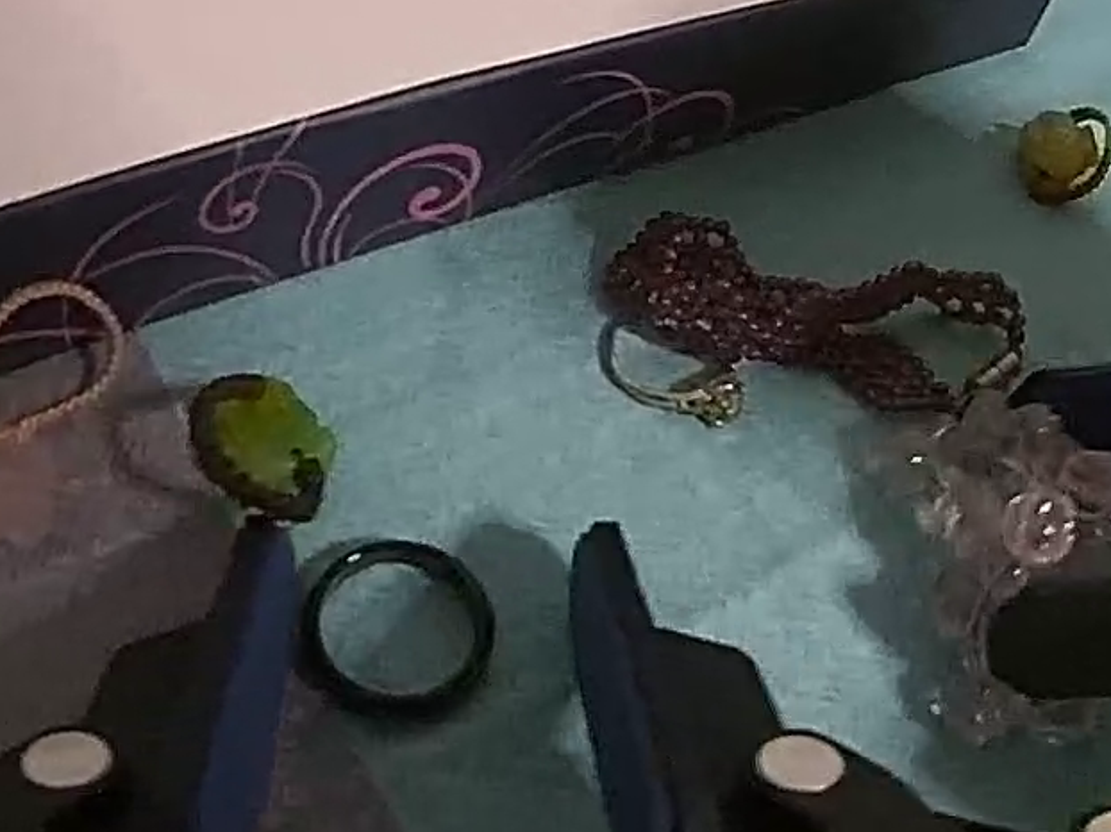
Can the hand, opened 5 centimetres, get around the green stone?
Yes
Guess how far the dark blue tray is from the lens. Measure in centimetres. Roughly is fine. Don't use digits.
Eighteen centimetres
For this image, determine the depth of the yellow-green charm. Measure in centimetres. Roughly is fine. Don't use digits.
Eighteen centimetres
